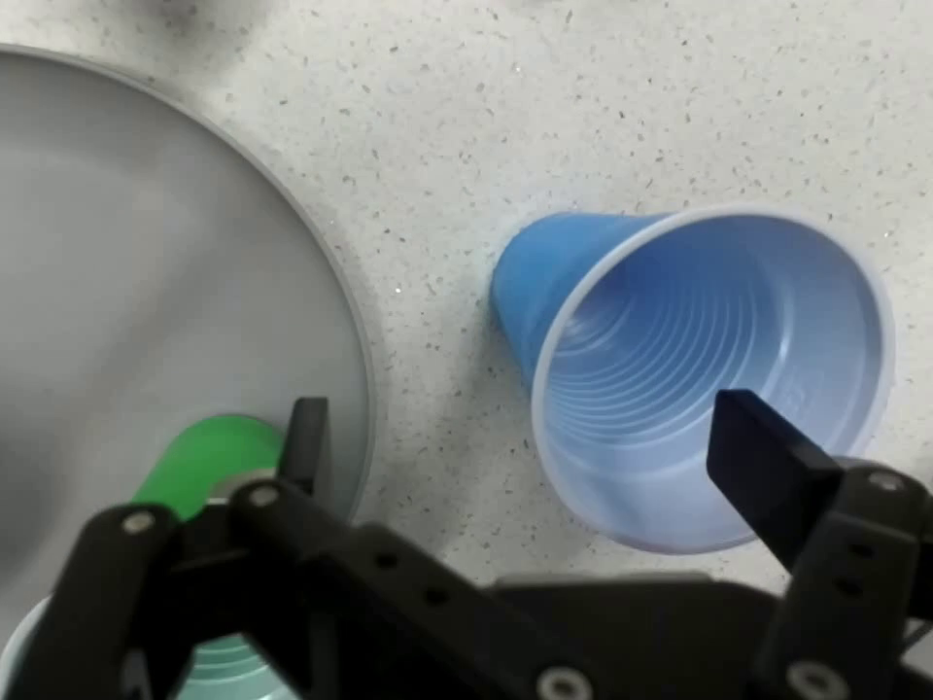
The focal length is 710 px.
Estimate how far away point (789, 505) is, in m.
0.130
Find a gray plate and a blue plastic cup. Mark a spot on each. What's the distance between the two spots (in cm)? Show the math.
Gray plate: at (37, 256), depth ≈ 26.3 cm
Blue plastic cup: at (668, 307), depth ≈ 25.5 cm
Difference in the image plane ≈ 23.1 cm
Depth difference = 26.3 - 25.5 = 0.8 cm
Distance = √(difference in the image plane² + depth difference²) = √(23.1² + 0.8²) = 23.1 cm
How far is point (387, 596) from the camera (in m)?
0.082
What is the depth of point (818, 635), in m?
0.075
